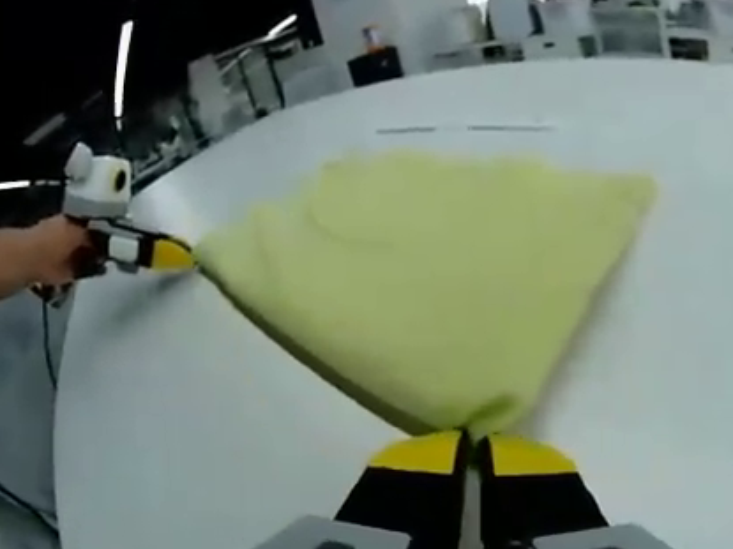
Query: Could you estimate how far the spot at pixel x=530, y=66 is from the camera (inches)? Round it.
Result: 29
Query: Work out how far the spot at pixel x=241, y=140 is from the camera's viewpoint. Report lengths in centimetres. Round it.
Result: 123
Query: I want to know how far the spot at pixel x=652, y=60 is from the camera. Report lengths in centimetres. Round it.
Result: 54
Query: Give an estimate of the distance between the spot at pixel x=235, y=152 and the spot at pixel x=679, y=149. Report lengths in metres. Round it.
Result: 0.99
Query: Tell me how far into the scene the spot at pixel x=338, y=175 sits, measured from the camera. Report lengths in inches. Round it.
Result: 15
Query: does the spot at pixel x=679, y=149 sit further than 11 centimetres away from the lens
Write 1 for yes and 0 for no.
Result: 1
